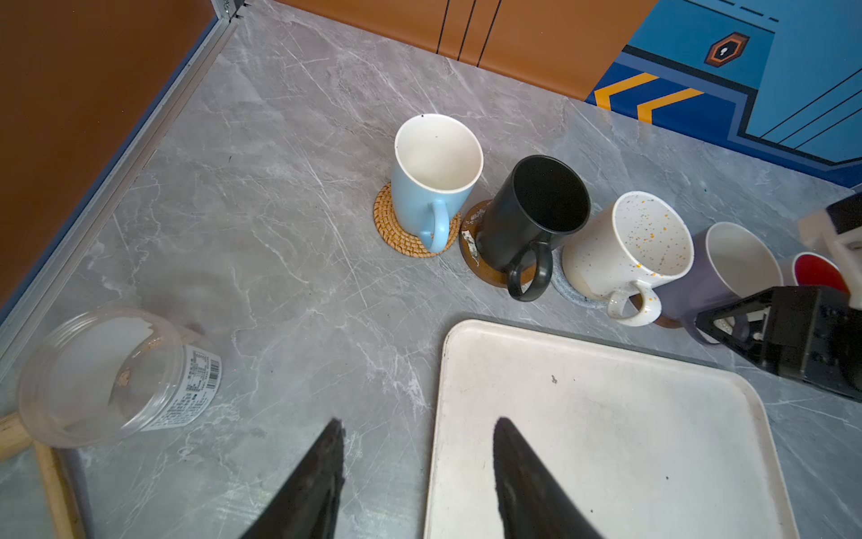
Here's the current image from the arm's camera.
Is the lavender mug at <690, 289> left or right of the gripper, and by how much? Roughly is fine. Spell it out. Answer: Right twenty-nine centimetres
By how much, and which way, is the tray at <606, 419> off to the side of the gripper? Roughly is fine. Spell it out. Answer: Right twenty centimetres
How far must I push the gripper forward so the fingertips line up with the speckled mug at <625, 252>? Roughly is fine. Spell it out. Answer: Nineteen centimetres
